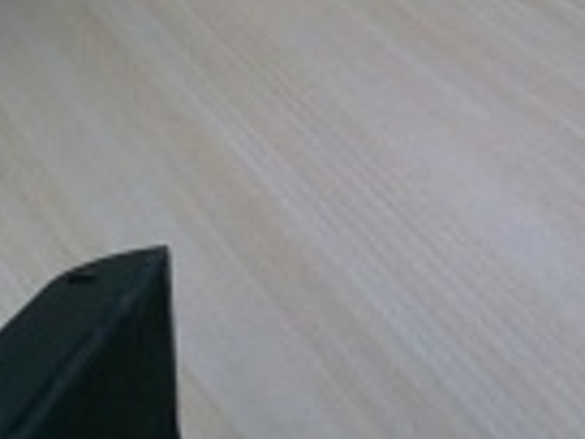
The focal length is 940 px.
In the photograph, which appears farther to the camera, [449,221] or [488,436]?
[449,221]

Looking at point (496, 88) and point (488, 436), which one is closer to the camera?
point (488, 436)

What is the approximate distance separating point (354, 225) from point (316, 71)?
4.6 centimetres

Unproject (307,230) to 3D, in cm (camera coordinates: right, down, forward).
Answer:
(0.3, 0.2, 18.0)

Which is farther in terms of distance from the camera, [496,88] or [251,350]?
[496,88]

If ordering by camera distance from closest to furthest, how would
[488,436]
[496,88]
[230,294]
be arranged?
1. [488,436]
2. [230,294]
3. [496,88]

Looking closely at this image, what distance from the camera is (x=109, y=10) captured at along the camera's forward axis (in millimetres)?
229

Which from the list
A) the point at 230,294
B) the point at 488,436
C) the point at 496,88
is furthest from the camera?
the point at 496,88

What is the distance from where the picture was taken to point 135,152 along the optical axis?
0.647 ft

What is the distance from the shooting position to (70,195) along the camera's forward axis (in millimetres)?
191

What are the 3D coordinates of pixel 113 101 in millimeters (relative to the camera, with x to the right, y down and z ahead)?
(-38, -25, 208)

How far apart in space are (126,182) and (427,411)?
78 mm

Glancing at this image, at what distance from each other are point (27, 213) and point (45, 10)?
0.064 m

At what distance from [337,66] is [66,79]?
0.060m

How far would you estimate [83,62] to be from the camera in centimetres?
21.7

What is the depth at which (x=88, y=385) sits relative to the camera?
0.259 feet

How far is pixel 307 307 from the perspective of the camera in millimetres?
168

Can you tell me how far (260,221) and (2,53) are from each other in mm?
80

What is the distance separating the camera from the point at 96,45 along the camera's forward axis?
22.1cm

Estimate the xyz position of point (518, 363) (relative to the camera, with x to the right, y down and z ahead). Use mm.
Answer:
(39, 25, 157)

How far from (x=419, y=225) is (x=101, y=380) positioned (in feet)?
0.346

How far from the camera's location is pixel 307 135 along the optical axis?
0.196m

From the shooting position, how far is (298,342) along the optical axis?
16.4 centimetres
